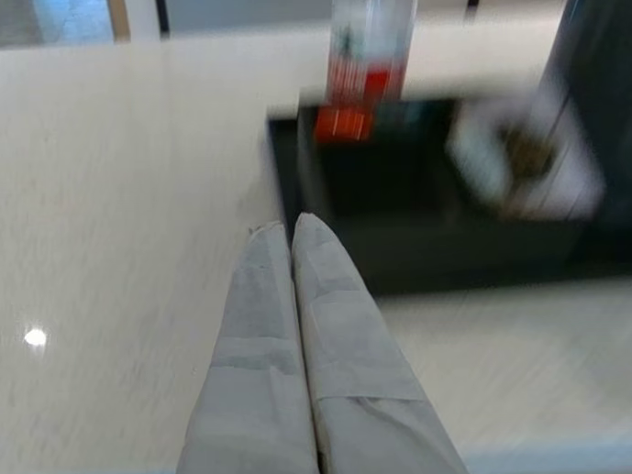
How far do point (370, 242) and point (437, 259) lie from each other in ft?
0.159

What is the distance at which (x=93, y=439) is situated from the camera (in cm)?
31.9

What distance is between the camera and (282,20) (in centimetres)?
188.6

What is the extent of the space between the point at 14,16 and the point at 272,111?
310.7cm

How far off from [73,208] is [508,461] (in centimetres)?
36.6

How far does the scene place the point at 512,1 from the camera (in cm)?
203.2

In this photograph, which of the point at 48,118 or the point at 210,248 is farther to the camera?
the point at 48,118

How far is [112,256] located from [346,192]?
0.178 m

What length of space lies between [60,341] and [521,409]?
286 mm

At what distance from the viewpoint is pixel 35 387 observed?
0.342 m

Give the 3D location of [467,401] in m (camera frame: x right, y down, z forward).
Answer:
(0.086, 0.096, 0.357)

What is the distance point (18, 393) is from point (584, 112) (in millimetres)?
413

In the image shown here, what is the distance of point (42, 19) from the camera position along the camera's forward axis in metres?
3.022

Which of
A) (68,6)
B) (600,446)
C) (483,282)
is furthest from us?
(68,6)

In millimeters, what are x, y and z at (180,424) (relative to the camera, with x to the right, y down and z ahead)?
(-79, 107, 330)

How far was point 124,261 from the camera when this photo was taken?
0.429 m

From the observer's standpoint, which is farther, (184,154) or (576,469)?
(184,154)

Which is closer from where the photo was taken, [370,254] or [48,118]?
[370,254]

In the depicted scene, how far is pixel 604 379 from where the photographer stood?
37.5 centimetres

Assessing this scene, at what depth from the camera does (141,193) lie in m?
0.492

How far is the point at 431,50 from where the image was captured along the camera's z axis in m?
0.732

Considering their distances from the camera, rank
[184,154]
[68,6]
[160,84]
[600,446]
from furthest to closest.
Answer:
[68,6]
[160,84]
[184,154]
[600,446]

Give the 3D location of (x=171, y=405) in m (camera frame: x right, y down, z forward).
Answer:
(-0.086, 0.100, 0.340)
